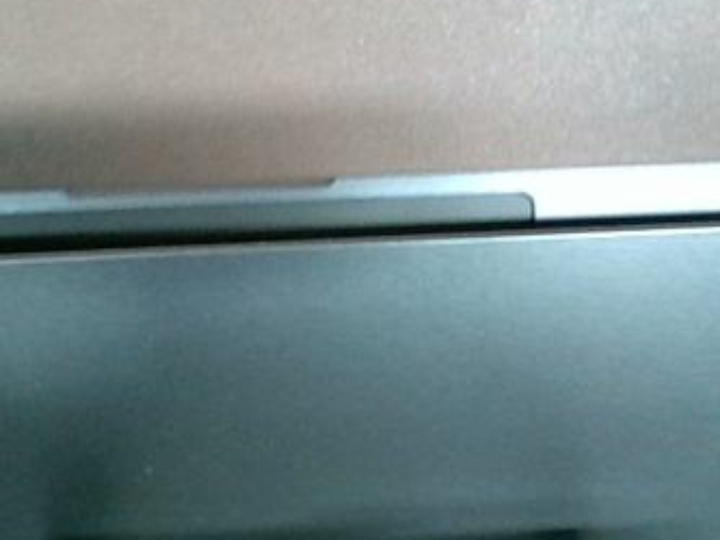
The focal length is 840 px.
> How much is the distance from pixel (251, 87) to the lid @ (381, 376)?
~2.6 inches
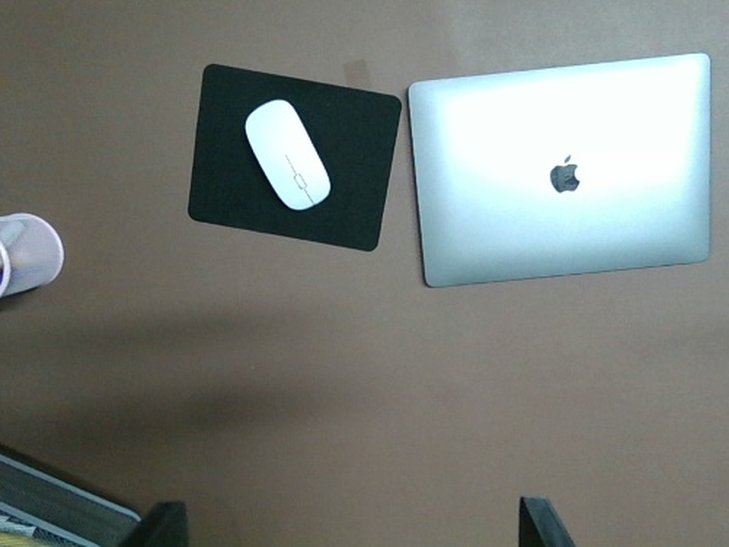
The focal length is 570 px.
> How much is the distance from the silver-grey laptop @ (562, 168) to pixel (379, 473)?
~15.6 inches
